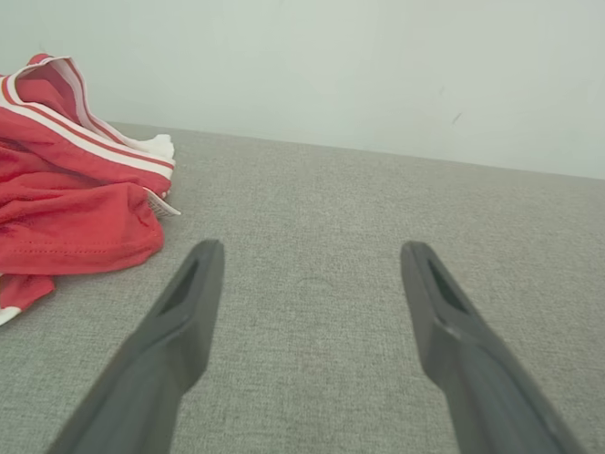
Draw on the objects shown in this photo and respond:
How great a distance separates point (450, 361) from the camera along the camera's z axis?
8.1 centimetres

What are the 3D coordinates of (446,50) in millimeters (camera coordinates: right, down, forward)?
(195, -240, 596)

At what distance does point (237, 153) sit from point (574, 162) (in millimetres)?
549

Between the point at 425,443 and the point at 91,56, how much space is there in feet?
2.050

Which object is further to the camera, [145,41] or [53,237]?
[145,41]

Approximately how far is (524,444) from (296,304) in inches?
7.46

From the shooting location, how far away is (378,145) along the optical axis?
2.172 feet

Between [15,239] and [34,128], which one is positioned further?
[34,128]

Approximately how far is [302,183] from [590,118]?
1.703ft

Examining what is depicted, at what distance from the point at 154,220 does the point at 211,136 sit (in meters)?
0.199

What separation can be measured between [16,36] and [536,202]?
0.669 meters

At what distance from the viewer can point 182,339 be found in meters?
0.078

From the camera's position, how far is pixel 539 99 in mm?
629

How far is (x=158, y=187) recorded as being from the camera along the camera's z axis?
0.290 m

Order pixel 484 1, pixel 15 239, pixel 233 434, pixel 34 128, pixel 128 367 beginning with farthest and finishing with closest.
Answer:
pixel 484 1 > pixel 34 128 > pixel 15 239 > pixel 233 434 > pixel 128 367

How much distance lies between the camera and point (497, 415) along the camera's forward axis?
0.067 m

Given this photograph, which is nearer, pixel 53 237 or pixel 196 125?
pixel 53 237

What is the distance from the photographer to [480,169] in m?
0.455

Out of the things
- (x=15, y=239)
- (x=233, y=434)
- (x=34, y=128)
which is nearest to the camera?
(x=233, y=434)

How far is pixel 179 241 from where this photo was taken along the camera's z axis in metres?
0.284

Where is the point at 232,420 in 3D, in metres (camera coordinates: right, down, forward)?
(-0.031, 0.087, 0.192)

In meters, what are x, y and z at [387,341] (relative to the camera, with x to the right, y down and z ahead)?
(0.046, 0.061, 0.234)

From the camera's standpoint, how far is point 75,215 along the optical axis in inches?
9.66
